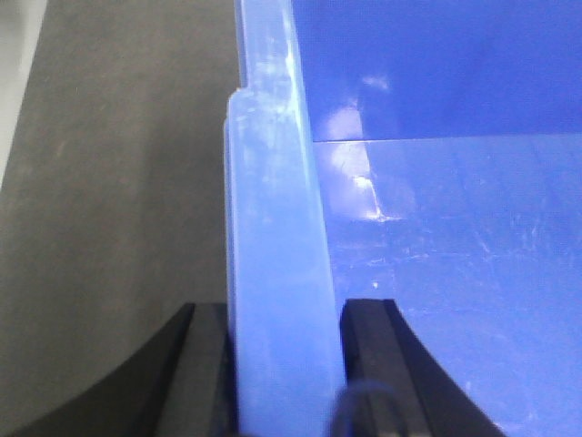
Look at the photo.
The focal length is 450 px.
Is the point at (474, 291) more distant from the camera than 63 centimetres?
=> No.
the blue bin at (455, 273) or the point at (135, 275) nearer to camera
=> The blue bin at (455, 273) is closer to the camera.
